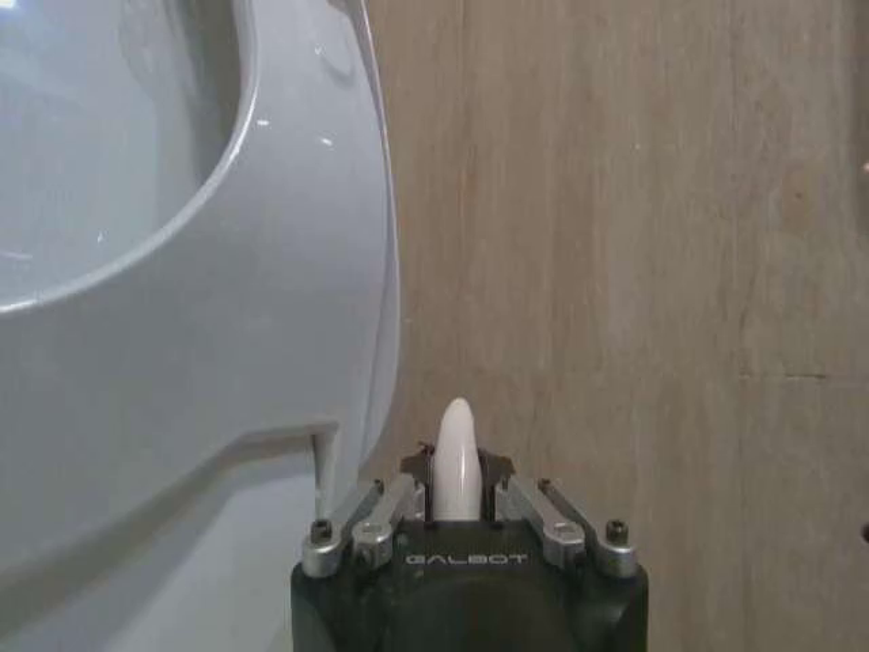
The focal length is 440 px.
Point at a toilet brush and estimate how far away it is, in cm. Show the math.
Pixel: (458, 455)
Endpoints: (433, 459), (478, 459)
Apparent span = 478 − 433 = 45 px
Real span ≈ 1.9 cm
Depth = focal length × real span ÷ apparent span = 440 × 1.9 ÷ 45 = 18.6 cm
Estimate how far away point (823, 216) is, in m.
0.37
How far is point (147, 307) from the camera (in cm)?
15.4
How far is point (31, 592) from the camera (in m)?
0.16
